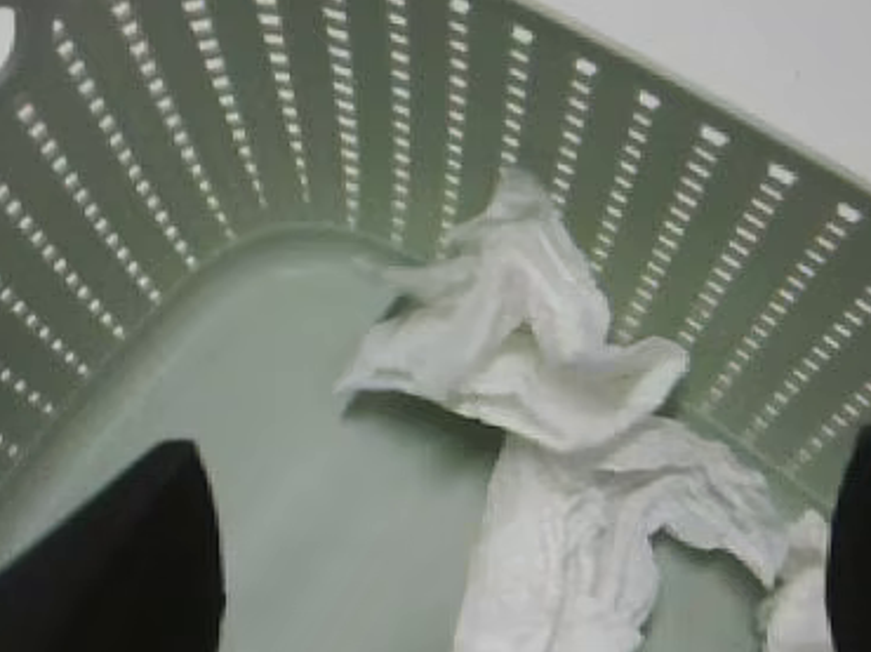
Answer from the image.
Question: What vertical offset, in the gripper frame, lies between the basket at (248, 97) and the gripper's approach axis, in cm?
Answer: 1.8 up

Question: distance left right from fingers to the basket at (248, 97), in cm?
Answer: 5.0 left

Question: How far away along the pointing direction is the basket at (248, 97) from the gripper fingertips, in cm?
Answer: 10.8

